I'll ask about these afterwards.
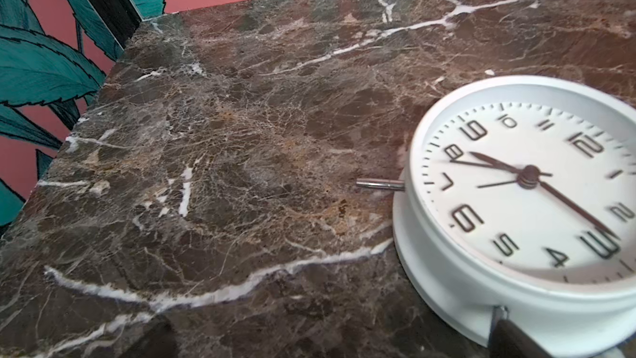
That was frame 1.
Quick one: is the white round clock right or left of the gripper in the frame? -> Right
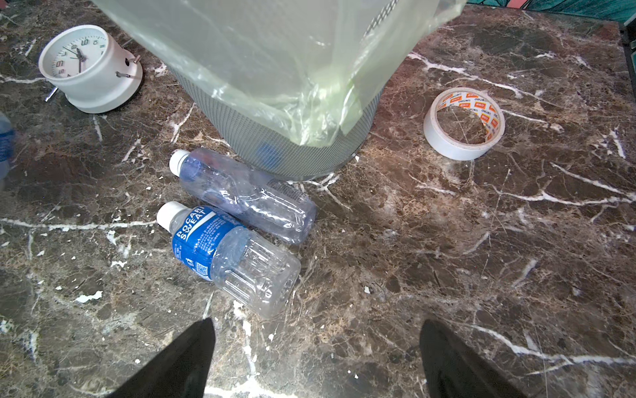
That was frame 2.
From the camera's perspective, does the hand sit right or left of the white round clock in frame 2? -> Right
